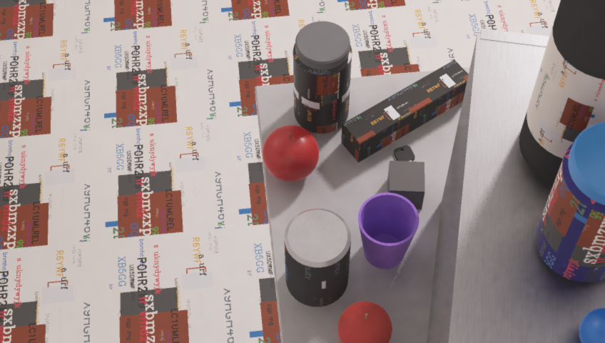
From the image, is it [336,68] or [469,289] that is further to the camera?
[336,68]

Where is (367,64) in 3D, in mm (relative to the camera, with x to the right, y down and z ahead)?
(155, -256, 2495)

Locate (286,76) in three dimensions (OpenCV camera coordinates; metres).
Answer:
(-0.038, -0.227, 2.478)

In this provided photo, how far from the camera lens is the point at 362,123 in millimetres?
1310

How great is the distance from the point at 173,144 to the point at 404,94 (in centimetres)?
112.4

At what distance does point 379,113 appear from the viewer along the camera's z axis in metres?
1.32

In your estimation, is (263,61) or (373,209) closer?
(373,209)

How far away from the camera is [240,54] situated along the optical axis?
251.3 centimetres

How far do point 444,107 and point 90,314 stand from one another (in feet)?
3.52

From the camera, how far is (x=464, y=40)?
2534 millimetres

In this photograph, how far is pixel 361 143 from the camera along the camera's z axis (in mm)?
1295

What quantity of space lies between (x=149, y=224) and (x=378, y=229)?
3.570ft

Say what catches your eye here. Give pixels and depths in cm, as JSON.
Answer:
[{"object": "key", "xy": [404, 153], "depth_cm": 133.3}, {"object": "jar", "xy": [322, 76], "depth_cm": 124.7}]

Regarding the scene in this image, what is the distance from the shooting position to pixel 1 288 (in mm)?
2182

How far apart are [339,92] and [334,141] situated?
8.6cm

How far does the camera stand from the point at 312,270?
3.739 feet

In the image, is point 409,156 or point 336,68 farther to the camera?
point 409,156

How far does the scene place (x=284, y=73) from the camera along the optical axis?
8.144ft
